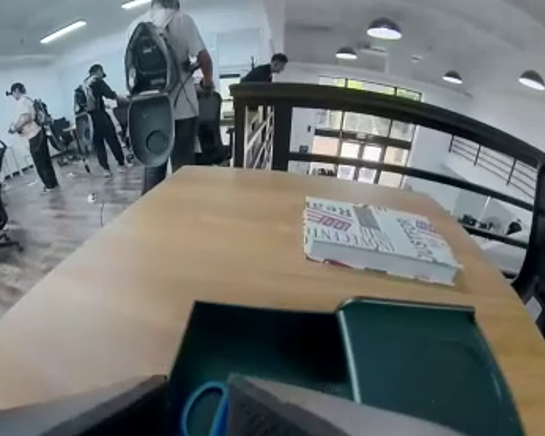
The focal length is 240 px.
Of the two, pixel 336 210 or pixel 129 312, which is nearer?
pixel 129 312

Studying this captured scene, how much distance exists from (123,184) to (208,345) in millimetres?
3264

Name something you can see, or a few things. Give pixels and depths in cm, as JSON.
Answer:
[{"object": "book", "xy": [383, 240], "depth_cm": 37.3}]

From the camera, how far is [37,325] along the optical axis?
16.9 cm

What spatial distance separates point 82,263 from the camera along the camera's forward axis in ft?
0.920

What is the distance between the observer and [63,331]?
0.175m

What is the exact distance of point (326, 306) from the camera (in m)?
0.282

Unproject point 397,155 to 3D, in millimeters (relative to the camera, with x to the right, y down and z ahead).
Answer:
(4187, -2125, 8030)

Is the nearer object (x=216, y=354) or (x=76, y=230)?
(x=216, y=354)

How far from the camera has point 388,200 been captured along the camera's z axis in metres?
0.629

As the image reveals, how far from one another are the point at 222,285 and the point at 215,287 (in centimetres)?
1.0

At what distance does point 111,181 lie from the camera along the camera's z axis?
2.868 metres

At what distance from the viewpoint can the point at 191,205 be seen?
1.615 ft

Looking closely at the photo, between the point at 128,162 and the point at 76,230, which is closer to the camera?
the point at 76,230

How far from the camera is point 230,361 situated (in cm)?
18.9

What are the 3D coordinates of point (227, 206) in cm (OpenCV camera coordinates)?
(-9.3, -2.5, 50.1)

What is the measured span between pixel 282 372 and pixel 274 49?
5.661 m

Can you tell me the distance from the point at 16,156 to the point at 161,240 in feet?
20.355
